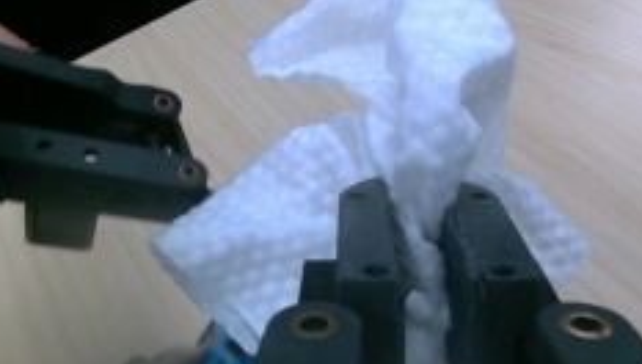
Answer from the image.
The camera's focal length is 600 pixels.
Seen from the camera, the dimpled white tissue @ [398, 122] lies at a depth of 9.6 cm.
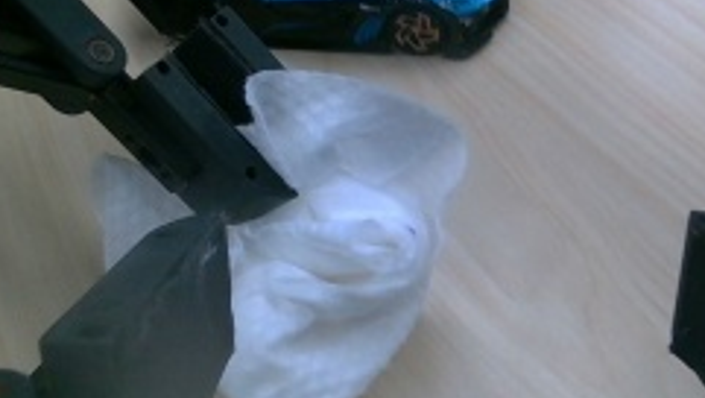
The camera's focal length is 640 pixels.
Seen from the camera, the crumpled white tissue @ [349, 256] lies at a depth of 11.7 cm.
